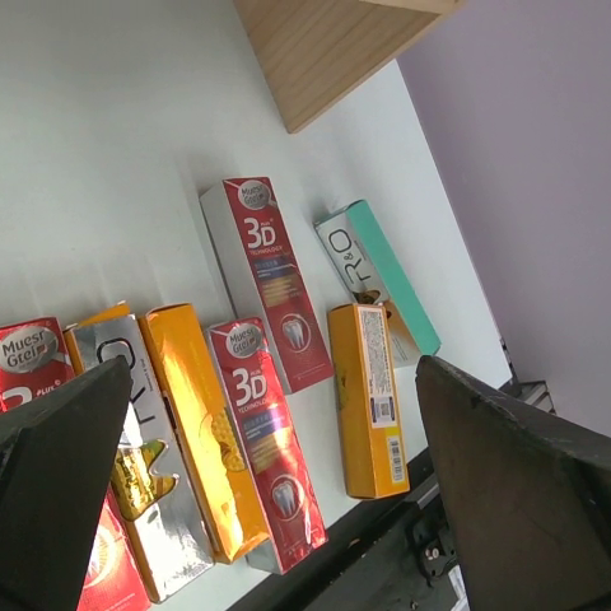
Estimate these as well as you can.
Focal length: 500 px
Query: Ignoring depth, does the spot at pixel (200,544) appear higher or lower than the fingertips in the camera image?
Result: lower
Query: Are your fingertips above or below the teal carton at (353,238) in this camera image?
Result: below
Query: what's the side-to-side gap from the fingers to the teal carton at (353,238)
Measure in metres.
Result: right 0.083 m
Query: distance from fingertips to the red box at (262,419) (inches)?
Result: about 10.3 in
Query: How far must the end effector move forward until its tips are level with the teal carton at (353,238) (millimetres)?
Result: about 305 mm
